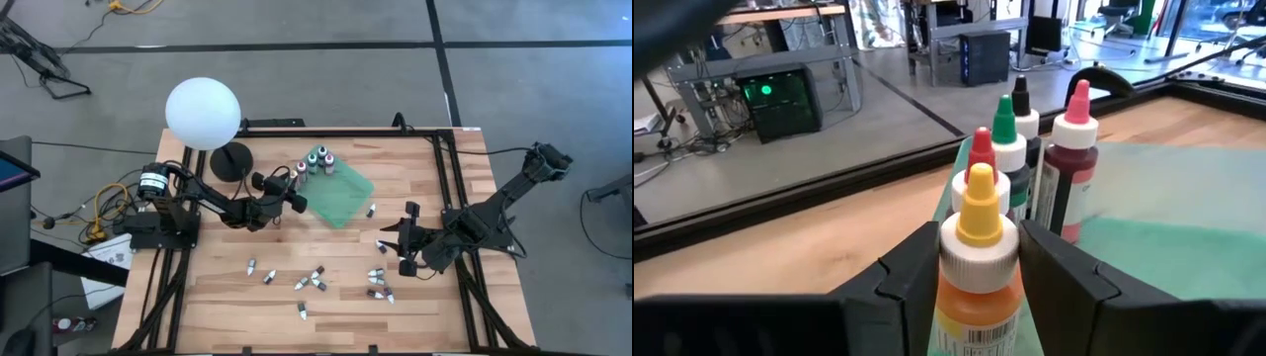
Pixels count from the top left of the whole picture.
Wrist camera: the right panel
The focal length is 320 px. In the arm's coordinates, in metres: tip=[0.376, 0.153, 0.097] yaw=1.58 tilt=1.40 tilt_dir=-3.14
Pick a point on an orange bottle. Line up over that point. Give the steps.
Orange bottle: at (973, 282)
Where the gripper would land: (982, 237)
Error right in the picture ≈ -0.003 m
Error up in the picture ≈ -0.014 m
Picture right, in the arm's axes = (cos(yaw), sin(yaw)) = (cos(1.58), sin(1.58)) = (-0.009, 1.000)
Picture up, in the arm's axes = (-sin(yaw), cos(yaw)) = (-1.000, -0.009)
Move = error right * picture right + error up * picture up = -0.003 * (-0.009, 1.000) + (-0.014) * (-1.000, -0.009) = (0.014, -0.003) m
Goal = tip + move = (0.376, 0.153) + (0.014, -0.003) = (0.390, 0.150) m
Length of the move = sqrt(0.014^2 + (-0.003)^2) = 0.014 m
Lined up before moving (within 0.02 m)? 0.014 < 0.02, so yes
